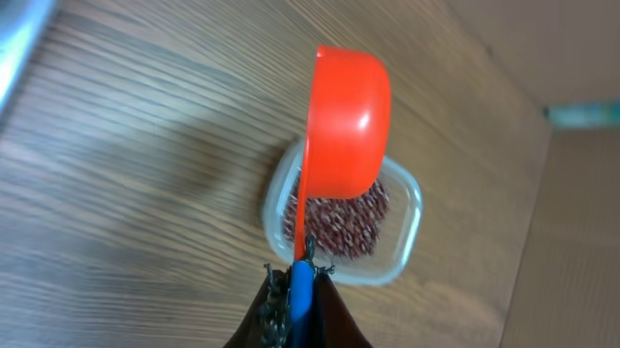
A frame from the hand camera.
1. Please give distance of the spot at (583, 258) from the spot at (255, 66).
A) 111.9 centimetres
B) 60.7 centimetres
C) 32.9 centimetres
B
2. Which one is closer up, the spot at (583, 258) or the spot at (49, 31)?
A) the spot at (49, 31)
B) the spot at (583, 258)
A
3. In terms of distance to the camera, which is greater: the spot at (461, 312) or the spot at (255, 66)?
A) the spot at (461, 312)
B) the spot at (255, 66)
A
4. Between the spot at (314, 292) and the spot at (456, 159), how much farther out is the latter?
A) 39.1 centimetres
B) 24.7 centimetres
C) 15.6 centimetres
A
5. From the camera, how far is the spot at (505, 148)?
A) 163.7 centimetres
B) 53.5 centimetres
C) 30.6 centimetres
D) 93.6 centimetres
B
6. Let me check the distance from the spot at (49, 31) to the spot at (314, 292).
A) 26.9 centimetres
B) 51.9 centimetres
A
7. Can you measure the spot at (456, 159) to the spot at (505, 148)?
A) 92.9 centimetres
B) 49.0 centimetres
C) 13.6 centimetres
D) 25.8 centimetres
C
